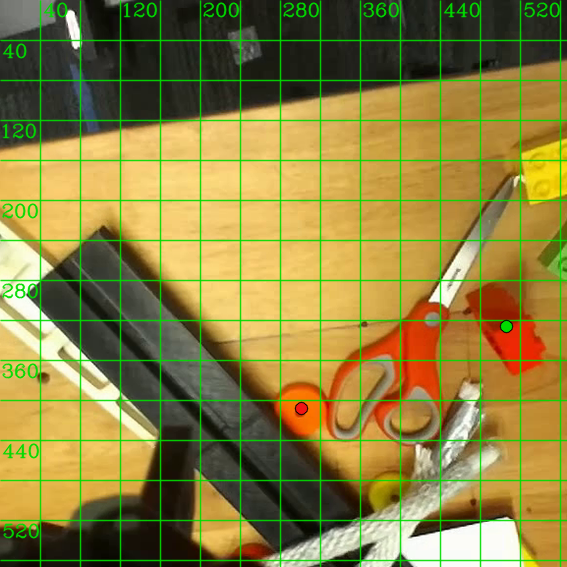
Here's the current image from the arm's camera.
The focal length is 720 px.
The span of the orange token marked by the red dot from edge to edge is 40 mm.
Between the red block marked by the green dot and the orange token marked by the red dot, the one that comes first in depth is the red block.
